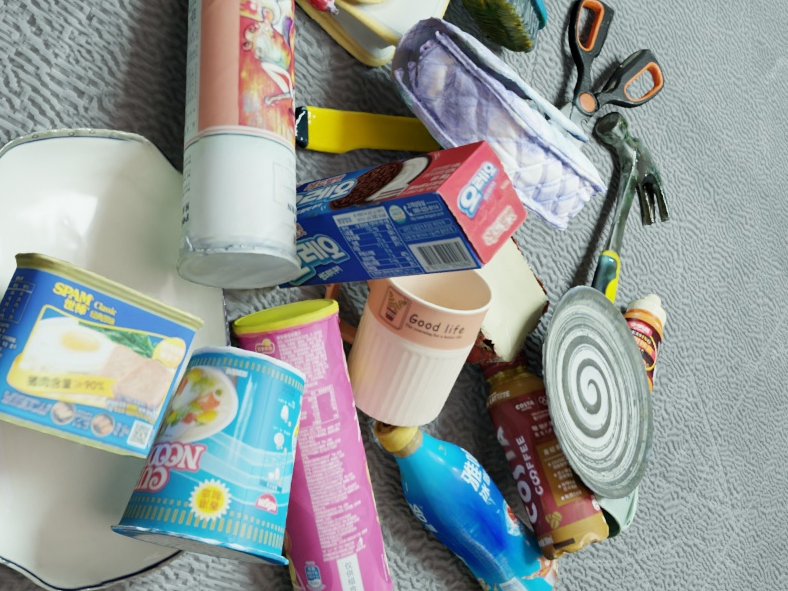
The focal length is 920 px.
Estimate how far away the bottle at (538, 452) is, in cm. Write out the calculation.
Opposite edges: (484, 348), (571, 552)
Physical size parallel to the image plane: about 18.5 cm
Apparent size = sqrt((571 - 484)^2 + (552 - 348)^2) = 222 px
Depth = focal length * physical size / apparent size = 920 * 18.5 / 222 = 76.7 cm
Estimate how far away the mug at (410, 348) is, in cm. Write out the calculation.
Opposite edges: (417, 275), (417, 427)
Physical size parallel to the image plane: about 11.0 cm
Apparent size = 427 - 275 = 152 px
Depth = focal length * physical size / apparent size = 920 * 11.0 / 152 = 66.6 cm
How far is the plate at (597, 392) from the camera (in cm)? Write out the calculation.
Opposite edges: (578, 286), (617, 498)
Physical size parallel to the image plane: about 18.2 cm
Apparent size = sqrt((617 - 578)^2 + (498 - 286)^2) = 216 px
Depth = focal length * physical size / apparent size = 920 * 18.2 / 216 = 77.5 cm
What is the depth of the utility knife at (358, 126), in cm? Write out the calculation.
Opposite edges: (296, 128), (439, 144)
Physical size parallel to the image plane: about 11.1 cm
Apparent size = sqrt((439 - 296)^2 + (144 - 128)^2) = 144 px
Depth = focal length * physical size / apparent size = 920 * 11.1 / 144 = 70.9 cm
